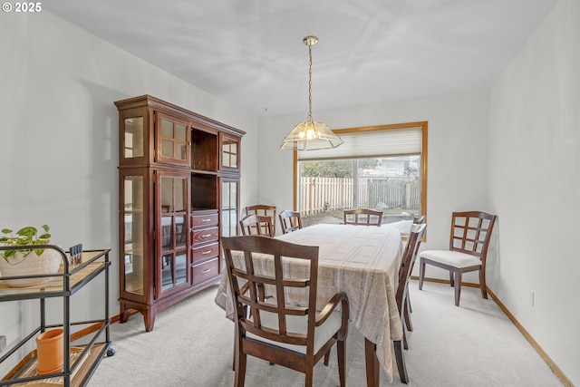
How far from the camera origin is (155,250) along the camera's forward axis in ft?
8.12

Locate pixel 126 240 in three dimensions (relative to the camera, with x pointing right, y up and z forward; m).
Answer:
(-1.52, -0.44, 2.55)

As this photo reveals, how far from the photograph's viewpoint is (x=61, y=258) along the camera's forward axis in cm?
171

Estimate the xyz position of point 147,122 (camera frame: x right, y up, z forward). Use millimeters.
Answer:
(-1248, 618, 2410)

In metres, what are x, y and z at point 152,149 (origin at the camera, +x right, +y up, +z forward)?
(-1.21, 0.39, 2.43)

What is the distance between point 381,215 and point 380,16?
2.31 metres

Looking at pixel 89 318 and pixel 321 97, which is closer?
pixel 89 318

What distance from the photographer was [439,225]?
3803 millimetres

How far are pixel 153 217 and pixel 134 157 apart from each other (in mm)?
588

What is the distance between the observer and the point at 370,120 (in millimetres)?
4176

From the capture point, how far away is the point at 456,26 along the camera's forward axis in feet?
7.33

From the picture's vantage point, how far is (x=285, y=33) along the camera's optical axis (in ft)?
7.64

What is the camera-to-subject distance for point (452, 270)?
10.00 ft

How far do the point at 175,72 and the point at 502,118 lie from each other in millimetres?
3731

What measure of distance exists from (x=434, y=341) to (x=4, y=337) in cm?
308

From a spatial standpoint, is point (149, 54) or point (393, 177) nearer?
point (149, 54)

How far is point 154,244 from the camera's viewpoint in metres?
2.47

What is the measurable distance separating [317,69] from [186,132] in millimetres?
1560

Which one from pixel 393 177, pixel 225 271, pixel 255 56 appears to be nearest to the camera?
pixel 225 271

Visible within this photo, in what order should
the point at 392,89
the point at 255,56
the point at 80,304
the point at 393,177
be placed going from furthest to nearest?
1. the point at 393,177
2. the point at 392,89
3. the point at 255,56
4. the point at 80,304

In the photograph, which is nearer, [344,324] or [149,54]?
[344,324]

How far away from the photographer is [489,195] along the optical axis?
11.5ft

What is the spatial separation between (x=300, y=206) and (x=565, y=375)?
11.5ft
